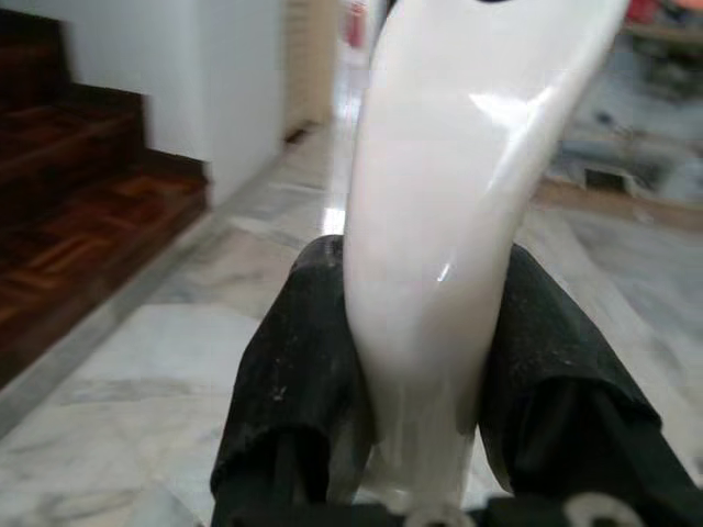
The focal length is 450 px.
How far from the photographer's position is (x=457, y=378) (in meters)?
0.063

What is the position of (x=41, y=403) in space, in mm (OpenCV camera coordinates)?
(-613, 283, 876)

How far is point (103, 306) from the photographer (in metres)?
1.000

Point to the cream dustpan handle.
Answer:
(452, 231)

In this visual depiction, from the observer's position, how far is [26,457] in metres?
0.809

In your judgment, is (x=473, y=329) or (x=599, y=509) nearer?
(x=473, y=329)

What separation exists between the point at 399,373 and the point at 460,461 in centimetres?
2.7

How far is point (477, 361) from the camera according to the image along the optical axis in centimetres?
6.3

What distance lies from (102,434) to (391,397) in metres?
0.966

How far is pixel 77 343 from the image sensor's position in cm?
94.0

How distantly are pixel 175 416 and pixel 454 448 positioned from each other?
3.052ft

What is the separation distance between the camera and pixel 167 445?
0.840 m

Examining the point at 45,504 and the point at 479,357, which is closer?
the point at 479,357

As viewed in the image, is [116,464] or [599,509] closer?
[599,509]

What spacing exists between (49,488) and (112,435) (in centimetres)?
11.7

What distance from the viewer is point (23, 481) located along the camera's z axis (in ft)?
2.581

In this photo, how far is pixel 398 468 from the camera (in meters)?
0.073

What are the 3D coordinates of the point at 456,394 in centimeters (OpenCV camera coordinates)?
(1.5, 2.0, 6.5)
